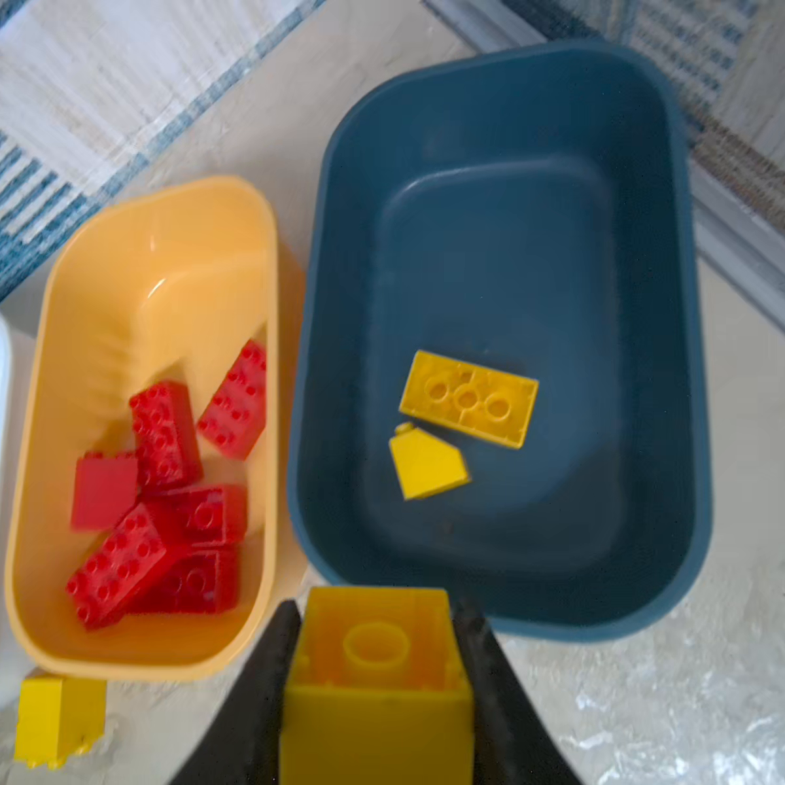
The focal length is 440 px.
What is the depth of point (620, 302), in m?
0.230
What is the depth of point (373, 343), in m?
0.267
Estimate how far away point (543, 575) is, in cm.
21.4
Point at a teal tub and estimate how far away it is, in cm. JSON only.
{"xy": [501, 224], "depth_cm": 26.2}
